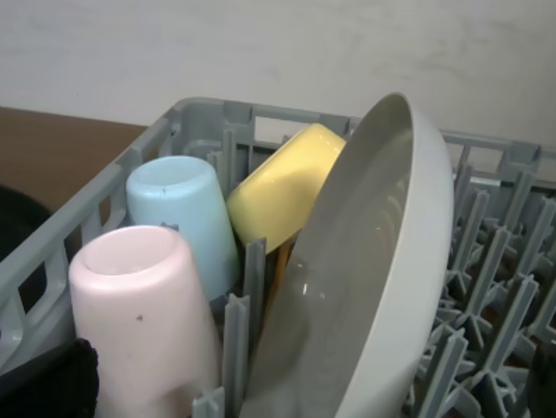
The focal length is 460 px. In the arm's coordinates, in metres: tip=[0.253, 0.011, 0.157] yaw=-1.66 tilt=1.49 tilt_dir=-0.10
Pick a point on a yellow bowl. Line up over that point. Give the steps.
Yellow bowl: pixel (273, 199)
Where the gripper would land: below the image
Offset right in the image ~ -0.018 m
Offset up in the image ~ 0.207 m
Image right, in the arm's axes = (cos(yaw), sin(yaw)) = (cos(-1.66), sin(-1.66)) = (-0.089, -0.996)
Image up, in the arm's axes = (-sin(yaw), cos(yaw)) = (0.996, -0.089)
Move = offset right * image right + offset up * image up = -0.018 * (-0.089, -0.996) + 0.207 * (0.996, -0.089) = (0.208, 0.000) m
Goal = tip + move = (0.253, 0.011) + (0.208, 0.000) = (0.461, 0.011) m
Length of the move = sqrt(0.208**2 + 0.000**2) = 0.208 m
Lined up already (within 0.02 m)? 0.208 >= 0.02, so no
